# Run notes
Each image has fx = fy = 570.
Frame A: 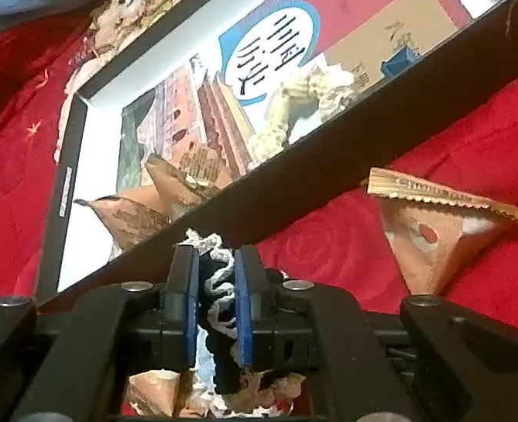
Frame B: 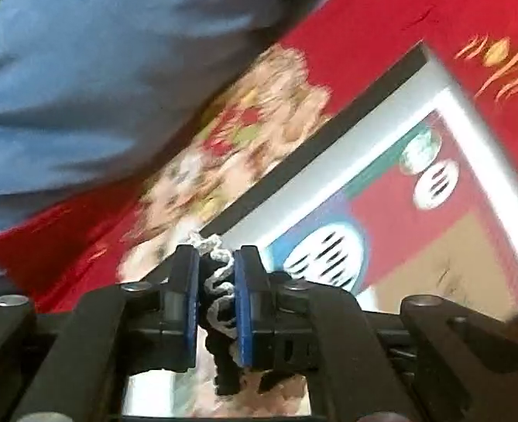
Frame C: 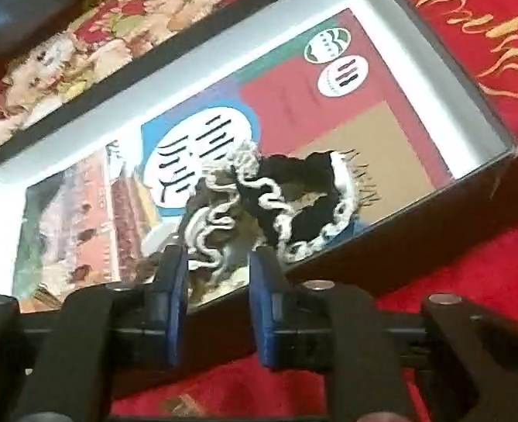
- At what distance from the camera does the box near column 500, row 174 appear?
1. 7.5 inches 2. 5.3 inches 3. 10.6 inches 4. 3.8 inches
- 1.
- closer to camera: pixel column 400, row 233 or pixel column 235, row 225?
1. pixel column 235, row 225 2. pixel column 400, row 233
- 2.
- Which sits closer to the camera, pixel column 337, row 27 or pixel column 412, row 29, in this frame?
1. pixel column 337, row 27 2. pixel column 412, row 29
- 2.
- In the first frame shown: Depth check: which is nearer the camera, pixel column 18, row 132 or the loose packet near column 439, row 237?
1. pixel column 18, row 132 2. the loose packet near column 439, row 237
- 2.
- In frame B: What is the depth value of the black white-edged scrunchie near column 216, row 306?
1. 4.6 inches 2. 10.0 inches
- 1.
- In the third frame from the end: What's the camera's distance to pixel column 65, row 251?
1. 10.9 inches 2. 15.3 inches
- 2.
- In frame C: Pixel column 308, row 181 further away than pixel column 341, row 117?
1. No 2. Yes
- 1.
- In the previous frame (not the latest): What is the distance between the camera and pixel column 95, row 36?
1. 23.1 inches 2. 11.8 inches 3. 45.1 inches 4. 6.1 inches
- 1.
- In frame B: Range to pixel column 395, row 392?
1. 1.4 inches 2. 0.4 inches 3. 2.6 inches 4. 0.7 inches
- 3.
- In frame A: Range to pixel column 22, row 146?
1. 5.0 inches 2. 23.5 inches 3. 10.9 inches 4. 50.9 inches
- 2.
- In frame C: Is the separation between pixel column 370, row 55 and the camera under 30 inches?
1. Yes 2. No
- 1.
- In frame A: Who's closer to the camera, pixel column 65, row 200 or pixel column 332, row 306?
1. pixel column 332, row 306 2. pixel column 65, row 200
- 1.
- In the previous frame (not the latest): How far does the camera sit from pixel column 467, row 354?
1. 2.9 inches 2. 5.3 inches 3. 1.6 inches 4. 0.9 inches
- 1.
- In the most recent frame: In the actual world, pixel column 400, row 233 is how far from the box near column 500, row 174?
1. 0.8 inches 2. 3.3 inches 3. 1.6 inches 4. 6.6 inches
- 3.
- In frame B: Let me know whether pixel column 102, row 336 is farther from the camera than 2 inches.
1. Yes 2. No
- 1.
